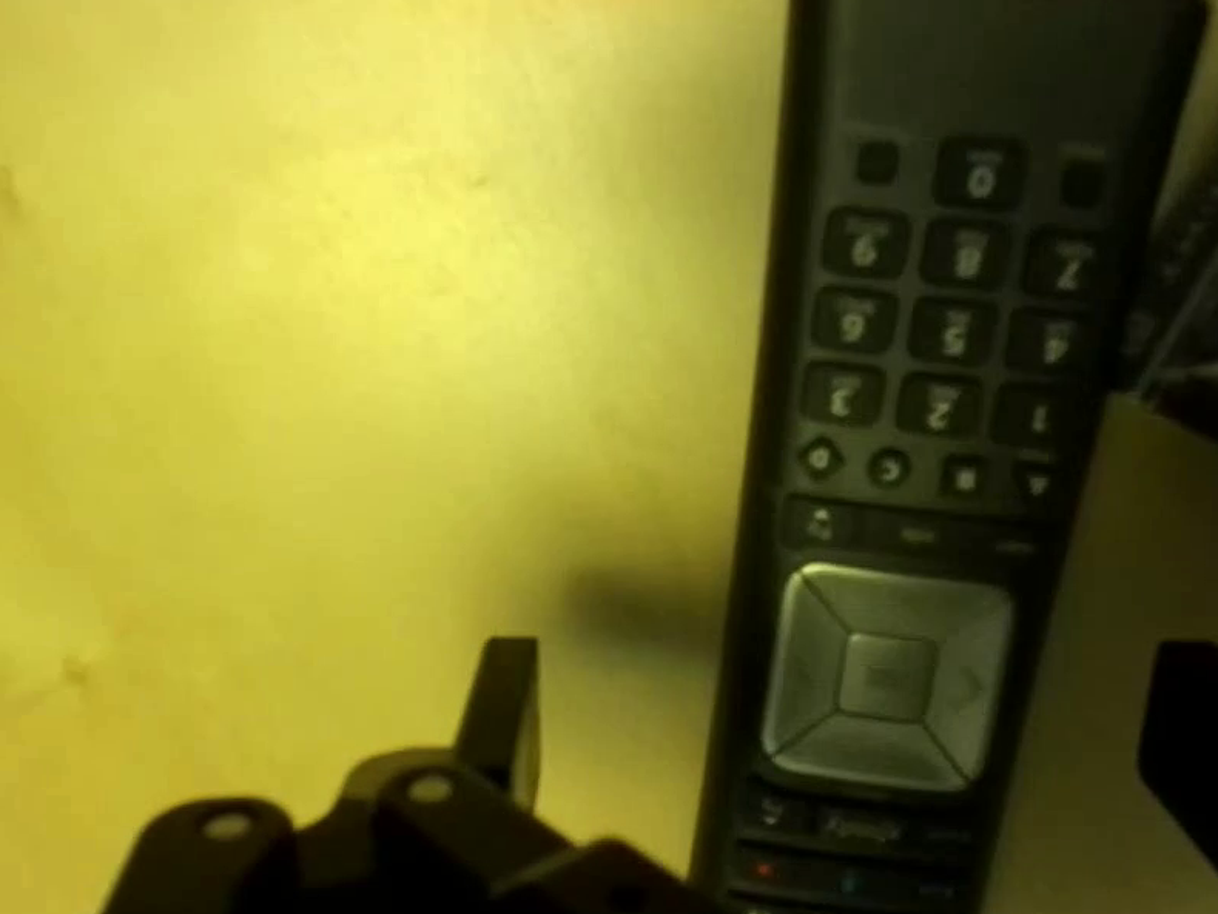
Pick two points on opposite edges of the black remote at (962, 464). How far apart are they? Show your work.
Actual span ≈ 4.4 cm
Endpoints: (751, 440), (1080, 478)
Span in the image = √((1080 - 751)² + (478 - 440)²) = 331 px
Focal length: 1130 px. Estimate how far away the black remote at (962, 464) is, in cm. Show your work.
Distance = focal length · actual span / span in the image = 1130 · 4.4 / 331 = 15.0 cm
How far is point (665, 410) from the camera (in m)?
0.175
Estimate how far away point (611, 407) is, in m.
0.175
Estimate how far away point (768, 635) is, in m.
0.162
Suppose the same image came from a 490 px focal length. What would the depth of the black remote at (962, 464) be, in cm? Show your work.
Distance = focal length · actual span / span in the image = 490 · 4.4 / 331 = 6.5 cm
